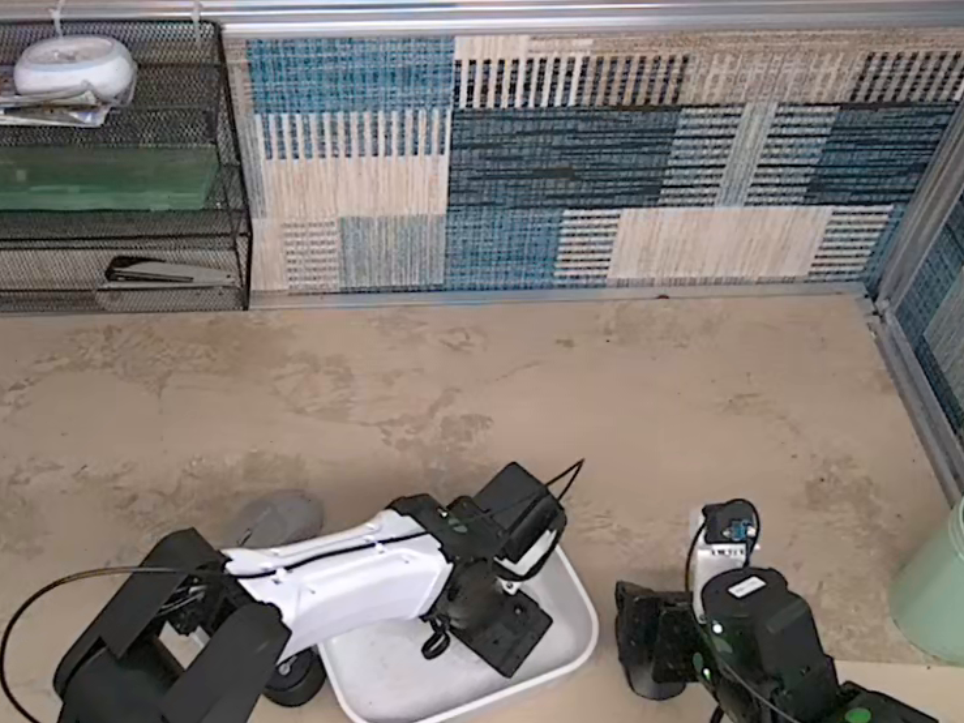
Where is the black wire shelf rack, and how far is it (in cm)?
(69, 157), 109.3 cm
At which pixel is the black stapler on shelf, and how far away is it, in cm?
(121, 265), 112.5 cm
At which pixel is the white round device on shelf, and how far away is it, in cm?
(60, 67), 90.3 cm
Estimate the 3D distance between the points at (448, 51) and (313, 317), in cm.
36.7
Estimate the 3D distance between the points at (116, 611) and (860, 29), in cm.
92.0
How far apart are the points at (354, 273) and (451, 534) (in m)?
0.601
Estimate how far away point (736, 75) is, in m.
1.046
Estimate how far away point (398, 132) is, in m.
1.093
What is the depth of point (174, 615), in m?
0.565
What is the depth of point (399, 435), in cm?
110.0
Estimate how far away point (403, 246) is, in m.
1.216
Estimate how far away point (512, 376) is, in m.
1.151
